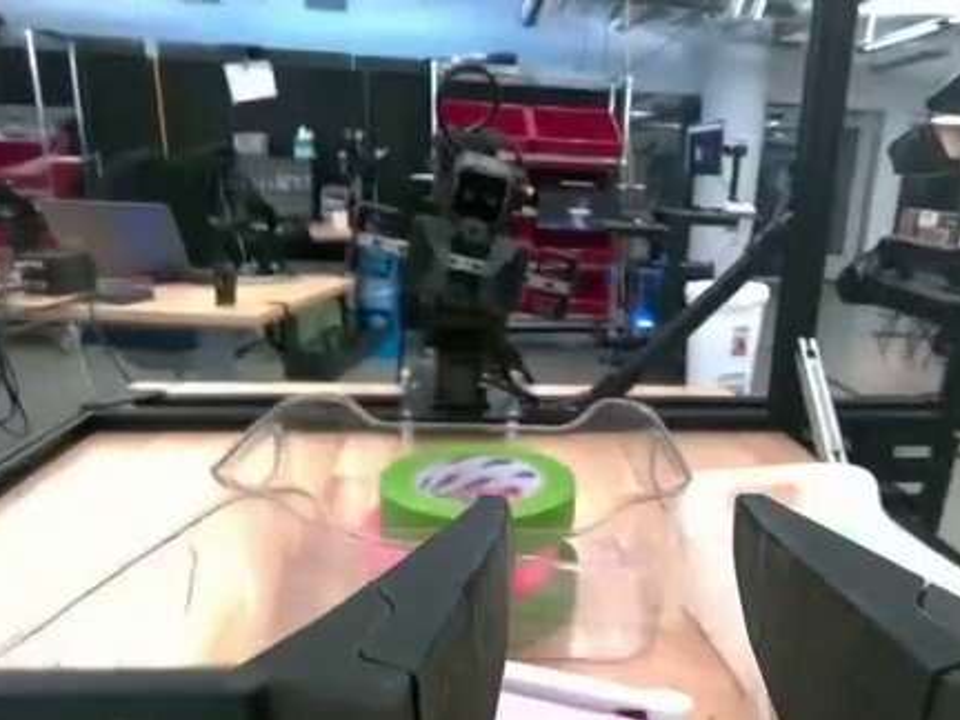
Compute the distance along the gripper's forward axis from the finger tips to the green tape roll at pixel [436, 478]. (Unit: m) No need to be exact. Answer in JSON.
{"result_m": 0.33}
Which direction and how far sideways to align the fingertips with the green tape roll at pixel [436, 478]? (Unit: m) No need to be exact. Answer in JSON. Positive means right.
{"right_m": -0.09}
